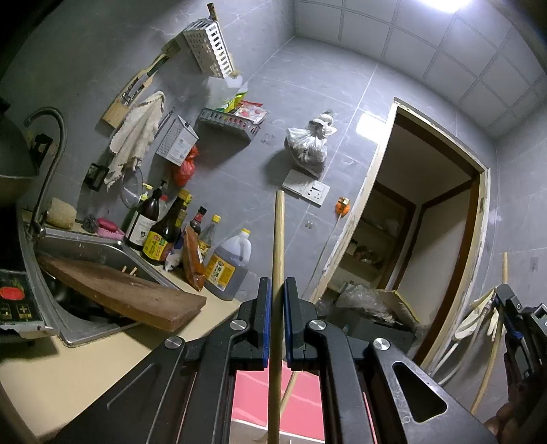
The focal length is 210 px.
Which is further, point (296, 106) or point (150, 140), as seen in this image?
point (296, 106)

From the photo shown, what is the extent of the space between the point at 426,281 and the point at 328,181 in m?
1.213

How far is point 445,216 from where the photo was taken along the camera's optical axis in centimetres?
132.9

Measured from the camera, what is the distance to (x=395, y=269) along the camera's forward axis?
6.053 ft

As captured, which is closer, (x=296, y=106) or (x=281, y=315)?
(x=281, y=315)

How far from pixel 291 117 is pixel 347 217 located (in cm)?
51.3

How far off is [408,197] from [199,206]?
214.1 centimetres

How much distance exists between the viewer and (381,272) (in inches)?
77.28

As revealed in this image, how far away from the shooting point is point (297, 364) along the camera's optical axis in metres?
0.066

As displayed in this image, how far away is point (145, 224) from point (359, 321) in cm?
115.1

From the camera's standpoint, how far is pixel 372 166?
0.801m

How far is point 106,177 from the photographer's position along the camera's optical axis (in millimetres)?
469

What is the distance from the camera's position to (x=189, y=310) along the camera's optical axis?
339 mm

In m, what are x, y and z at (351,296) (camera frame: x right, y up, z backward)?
(0.498, -0.430, -1.258)

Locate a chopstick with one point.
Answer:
[278, 246]

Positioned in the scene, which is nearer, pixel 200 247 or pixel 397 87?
pixel 200 247

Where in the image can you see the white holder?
(212,46)

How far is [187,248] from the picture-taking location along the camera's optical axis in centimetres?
60.7

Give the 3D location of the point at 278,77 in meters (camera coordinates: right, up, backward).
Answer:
(0.018, 0.825, -0.907)
